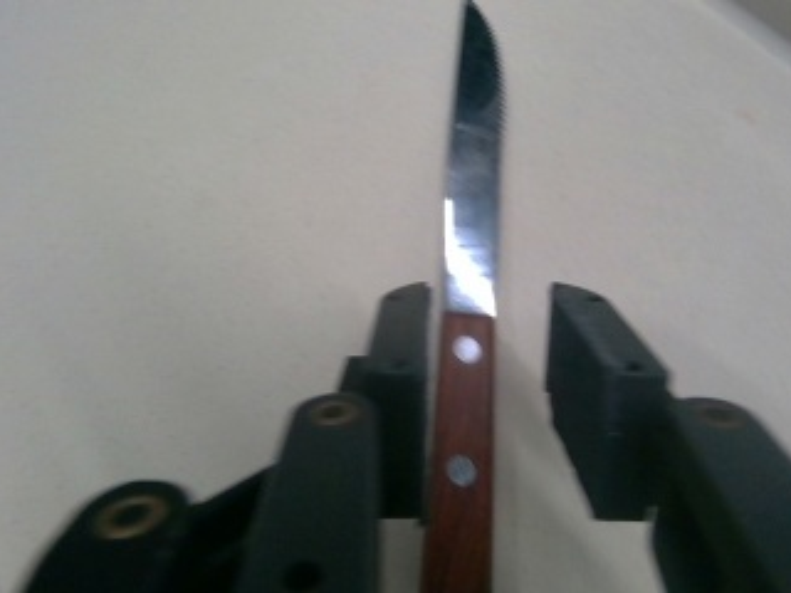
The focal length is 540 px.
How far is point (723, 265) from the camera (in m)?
0.141
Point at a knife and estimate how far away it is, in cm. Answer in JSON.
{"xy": [478, 137], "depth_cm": 15.6}
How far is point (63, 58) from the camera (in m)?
0.183
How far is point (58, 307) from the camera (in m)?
0.153
